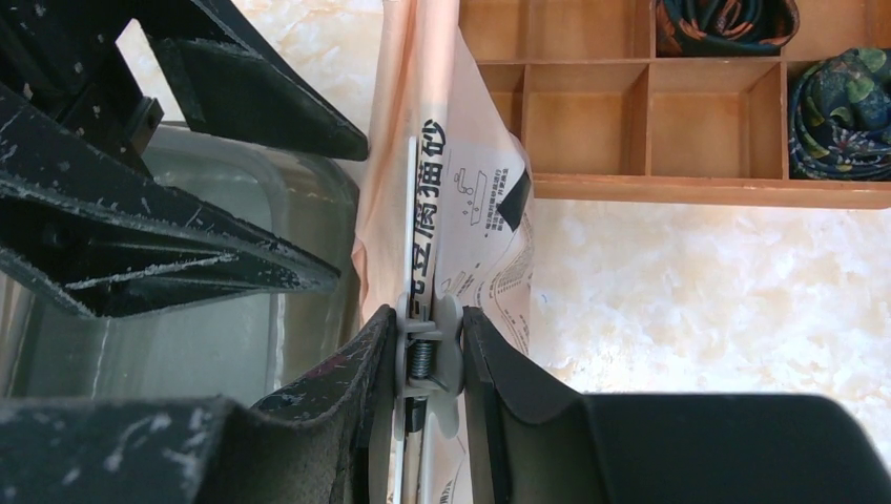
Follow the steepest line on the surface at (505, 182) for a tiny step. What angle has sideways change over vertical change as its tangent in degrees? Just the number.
29
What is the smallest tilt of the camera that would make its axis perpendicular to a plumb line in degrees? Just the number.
78
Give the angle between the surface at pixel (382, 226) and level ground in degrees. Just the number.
56
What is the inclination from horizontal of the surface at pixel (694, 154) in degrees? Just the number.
1
